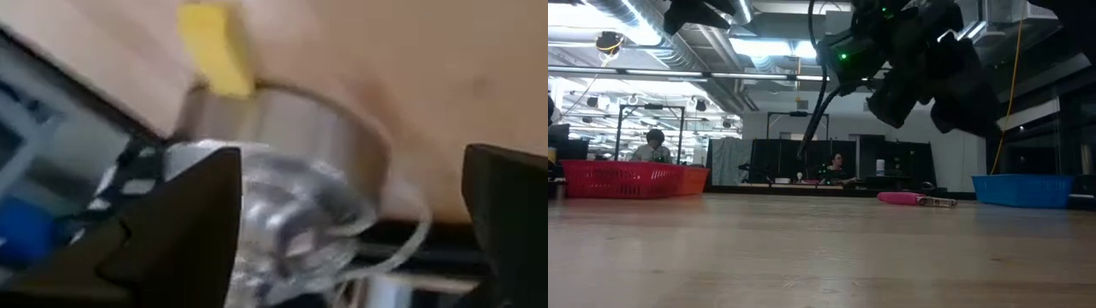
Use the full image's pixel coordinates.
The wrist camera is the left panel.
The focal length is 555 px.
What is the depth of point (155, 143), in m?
0.399
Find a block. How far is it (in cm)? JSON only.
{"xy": [211, 44], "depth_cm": 23.9}
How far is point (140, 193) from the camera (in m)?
0.575
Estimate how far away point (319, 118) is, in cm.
27.7
